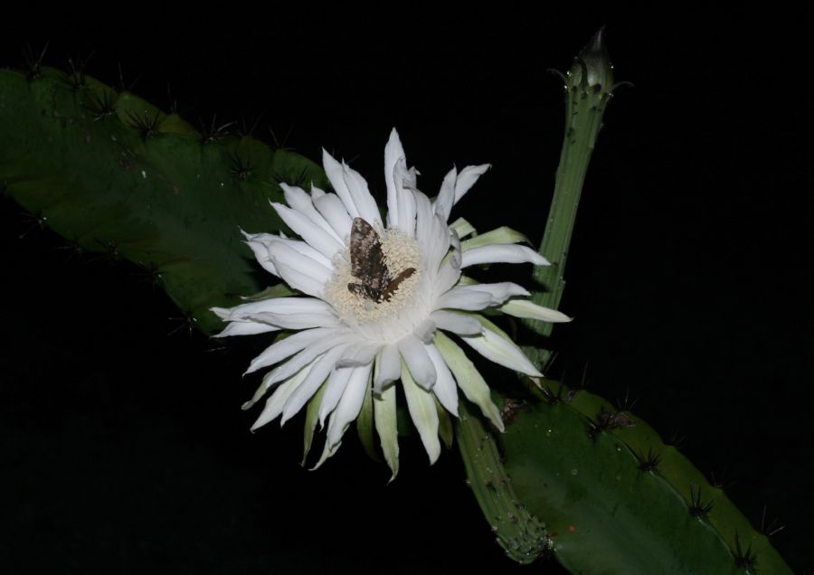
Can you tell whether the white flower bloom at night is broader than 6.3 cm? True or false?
True
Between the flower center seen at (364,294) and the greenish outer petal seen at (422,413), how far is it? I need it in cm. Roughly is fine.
About 6 cm
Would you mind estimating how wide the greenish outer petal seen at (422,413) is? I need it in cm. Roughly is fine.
About 1 cm
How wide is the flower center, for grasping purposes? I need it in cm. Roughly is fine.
About 4 cm
